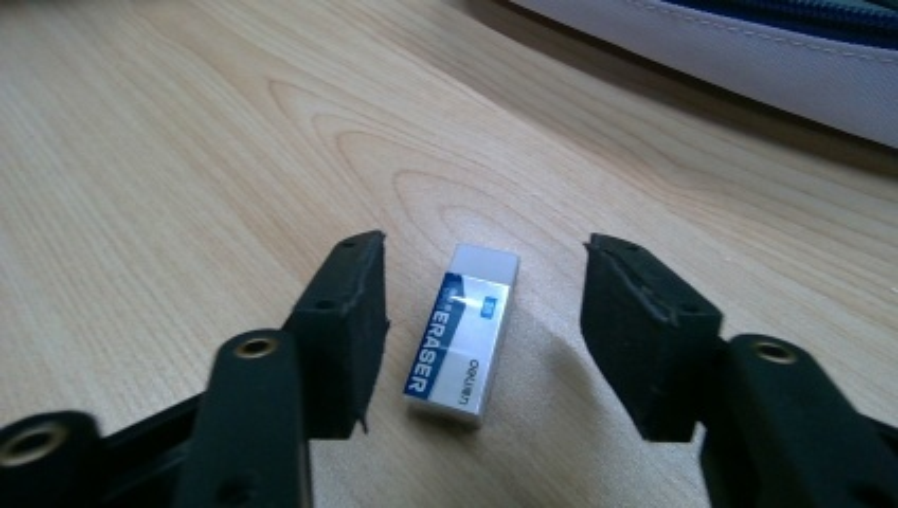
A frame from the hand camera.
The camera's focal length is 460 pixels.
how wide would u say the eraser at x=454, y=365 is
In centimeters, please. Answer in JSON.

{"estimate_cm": 1.7}

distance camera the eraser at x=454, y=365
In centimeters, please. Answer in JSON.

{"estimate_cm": 10.3}

